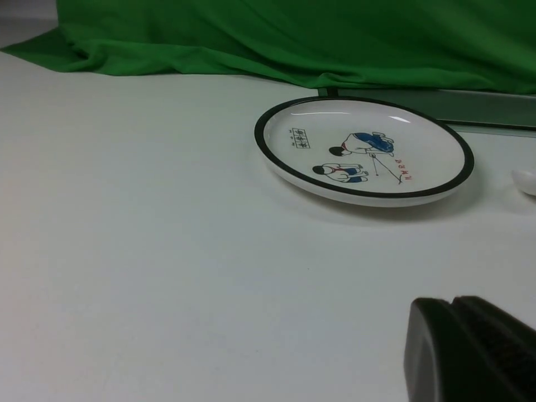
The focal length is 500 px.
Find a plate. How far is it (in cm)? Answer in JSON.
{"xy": [366, 152], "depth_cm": 46.2}
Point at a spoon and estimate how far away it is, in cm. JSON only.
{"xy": [535, 183], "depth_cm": 41.6}
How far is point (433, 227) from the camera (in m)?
0.38
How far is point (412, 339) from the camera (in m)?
0.12
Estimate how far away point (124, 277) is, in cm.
31.9
